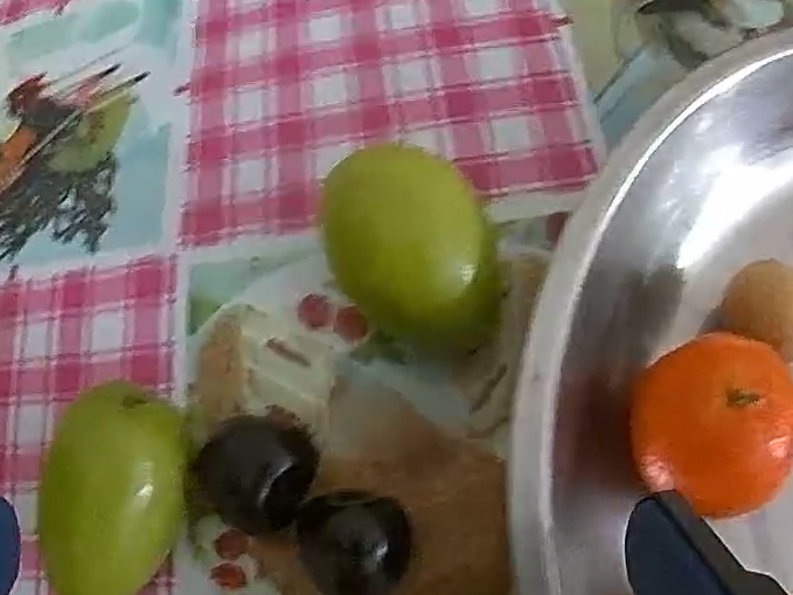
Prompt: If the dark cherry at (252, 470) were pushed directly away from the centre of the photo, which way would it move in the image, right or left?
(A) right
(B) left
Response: (B) left

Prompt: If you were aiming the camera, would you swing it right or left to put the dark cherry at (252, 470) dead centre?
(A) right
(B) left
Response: (B) left

